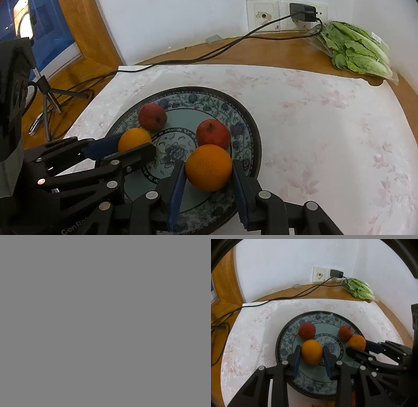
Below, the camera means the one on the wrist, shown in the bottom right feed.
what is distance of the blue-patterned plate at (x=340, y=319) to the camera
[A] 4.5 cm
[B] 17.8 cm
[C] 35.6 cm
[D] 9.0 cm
B
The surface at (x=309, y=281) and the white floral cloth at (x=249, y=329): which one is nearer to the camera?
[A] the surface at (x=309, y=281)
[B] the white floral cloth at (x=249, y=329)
B
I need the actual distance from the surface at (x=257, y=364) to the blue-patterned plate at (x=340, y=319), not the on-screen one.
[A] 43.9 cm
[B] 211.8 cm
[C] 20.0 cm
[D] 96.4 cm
C
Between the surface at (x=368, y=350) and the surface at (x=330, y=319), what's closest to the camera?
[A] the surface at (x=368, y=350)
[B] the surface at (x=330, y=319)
A
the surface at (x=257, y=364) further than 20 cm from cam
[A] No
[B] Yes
A
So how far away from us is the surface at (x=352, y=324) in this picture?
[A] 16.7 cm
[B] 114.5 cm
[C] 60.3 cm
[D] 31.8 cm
A
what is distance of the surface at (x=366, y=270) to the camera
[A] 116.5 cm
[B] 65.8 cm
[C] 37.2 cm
C
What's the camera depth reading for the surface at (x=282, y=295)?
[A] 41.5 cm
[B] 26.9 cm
B
